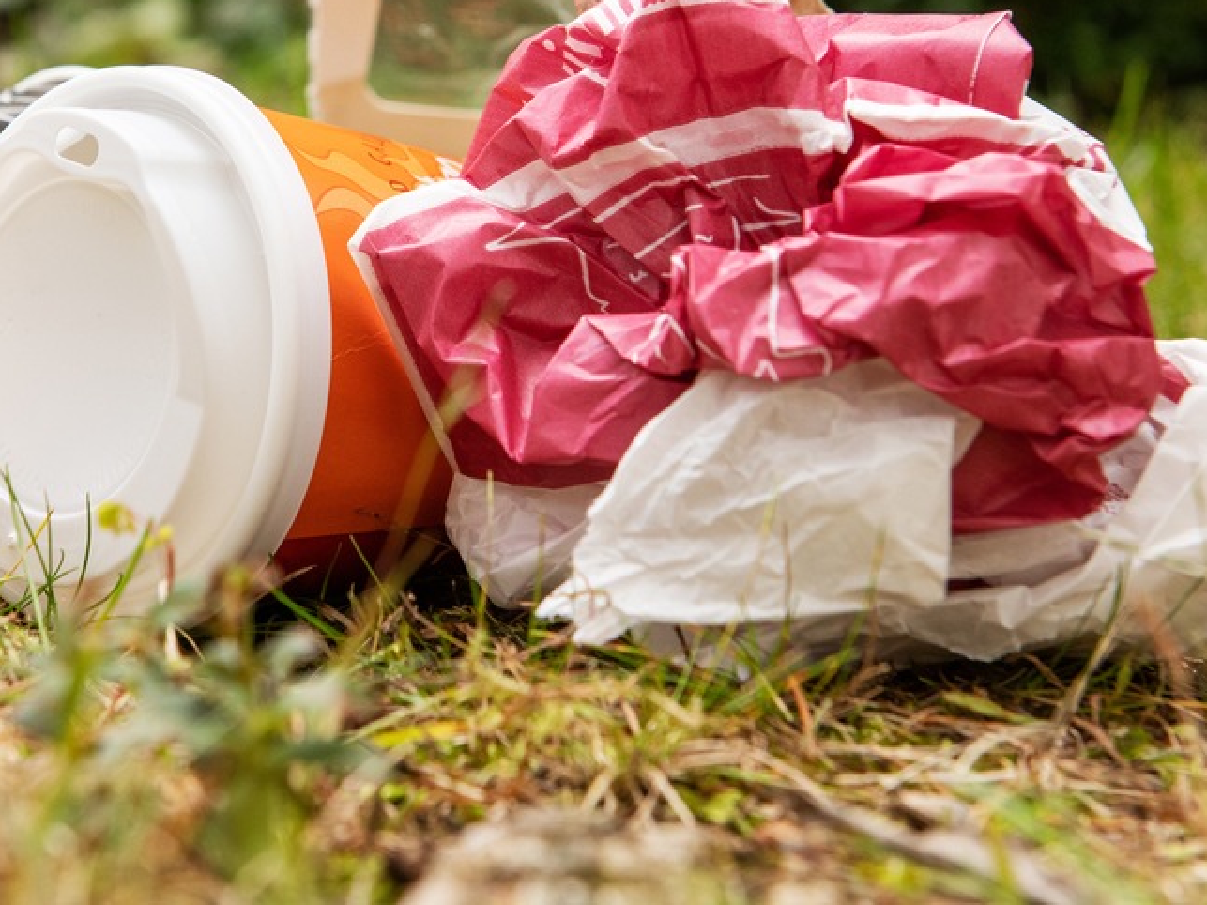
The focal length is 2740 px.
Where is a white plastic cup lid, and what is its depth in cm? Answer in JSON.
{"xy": [122, 342], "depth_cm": 45.9}
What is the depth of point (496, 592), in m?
0.450
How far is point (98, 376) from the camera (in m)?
0.462
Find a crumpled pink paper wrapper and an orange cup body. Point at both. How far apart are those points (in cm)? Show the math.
Crumpled pink paper wrapper: at (787, 320), depth ≈ 41.2 cm
Orange cup body: at (363, 361), depth ≈ 44.8 cm
Difference across the image ≈ 6.4 cm
Depth difference = 44.8 - 41.2 = 3.6 cm
Total distance = √(difference across the image² + depth difference²) = √(6.4² + 3.6²) = 7.3 cm
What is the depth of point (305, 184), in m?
0.452
